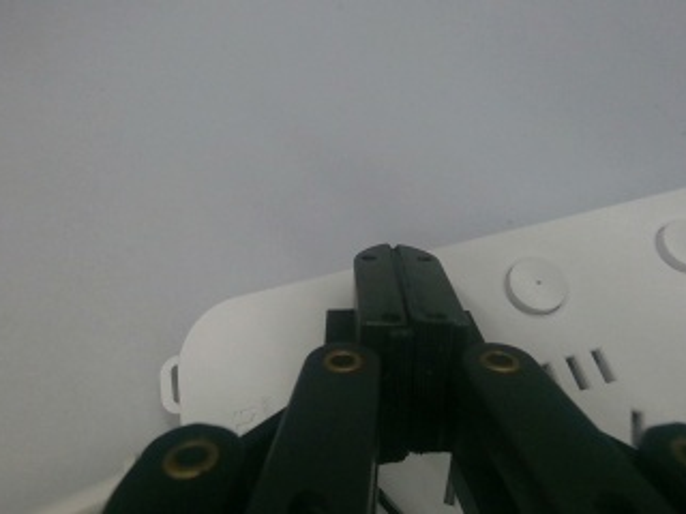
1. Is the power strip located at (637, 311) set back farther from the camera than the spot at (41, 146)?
no
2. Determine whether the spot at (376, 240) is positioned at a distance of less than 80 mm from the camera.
no
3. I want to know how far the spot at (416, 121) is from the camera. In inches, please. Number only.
7.5
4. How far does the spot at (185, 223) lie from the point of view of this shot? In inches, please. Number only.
6.6
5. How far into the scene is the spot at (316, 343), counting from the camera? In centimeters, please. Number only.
11.3
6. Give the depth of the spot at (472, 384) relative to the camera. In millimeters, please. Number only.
66
